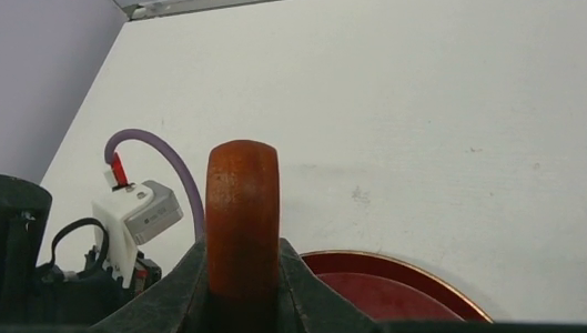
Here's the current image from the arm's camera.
Depth to the spot at (285, 308), please. (Unit: centimeters) -> 9.2 centimetres.
Of the spot at (555, 315) and the spot at (195, 282), which lies nearer to the camera? -> The spot at (195, 282).
What's the 3D distance the spot at (555, 315) to the spot at (459, 255)? (Unit: centimeters) -> 7.3 centimetres.
What is the depth separation between the spot at (459, 255) and the spot at (42, 157), the farther of the two? (Unit: centimeters) -> 35.2 centimetres.
Work out which of the spot at (244, 60) and the spot at (584, 260) is closer to the camera. -> The spot at (584, 260).
Give the 3D distance separating the spot at (42, 157) and the spot at (285, 308). (Unit: centimeters) -> 75.0 centimetres.
Between the spot at (584, 260) and the spot at (195, 282), how far is it? (Unit: centimeters) -> 32.7 centimetres.
